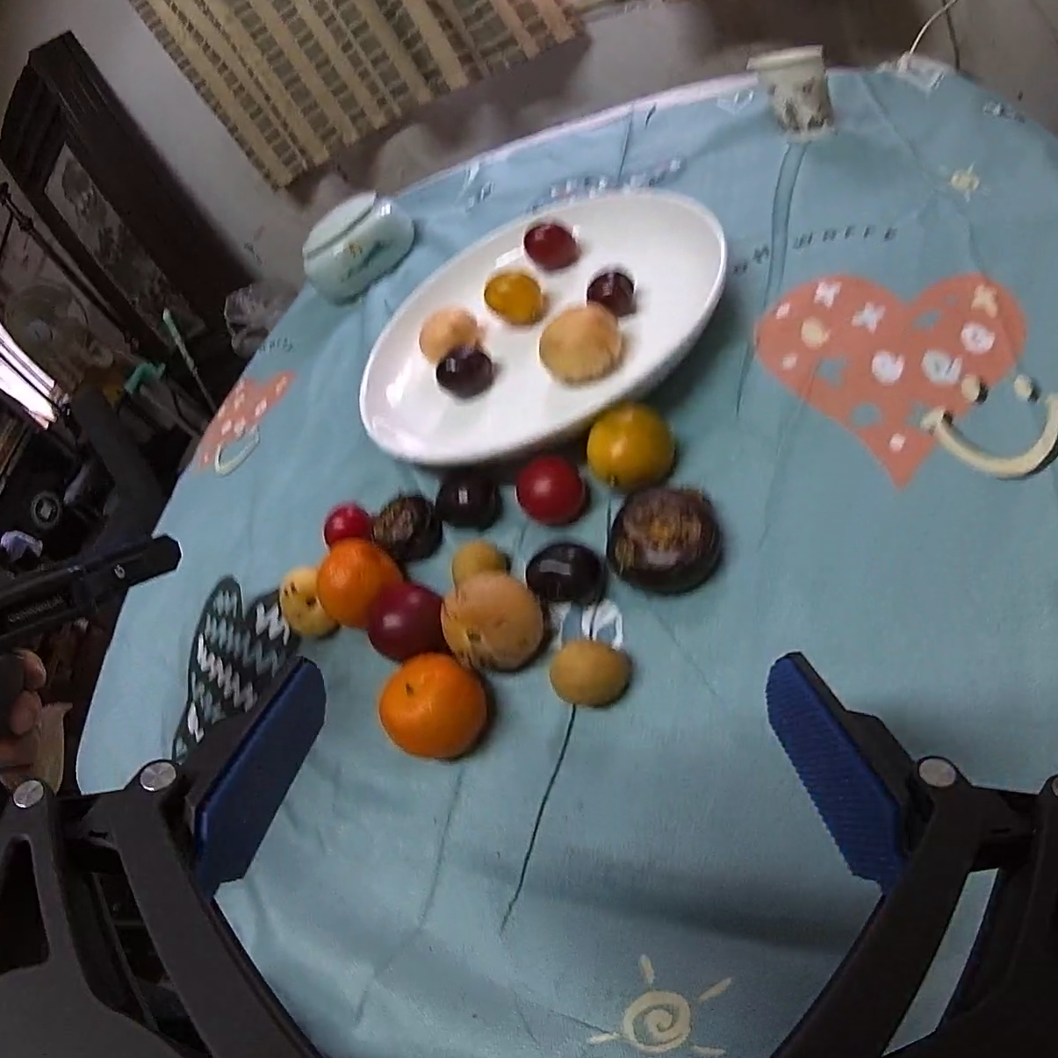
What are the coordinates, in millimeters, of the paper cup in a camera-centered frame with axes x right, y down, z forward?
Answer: (201, -359, 305)
